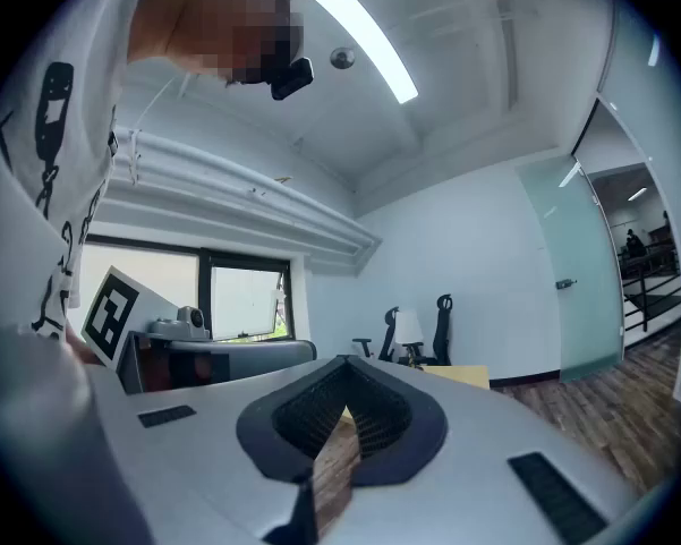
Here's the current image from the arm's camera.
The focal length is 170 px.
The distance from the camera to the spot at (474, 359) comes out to five feet.
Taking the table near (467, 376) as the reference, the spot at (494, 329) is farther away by two feet.
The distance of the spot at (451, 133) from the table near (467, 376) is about nine feet.
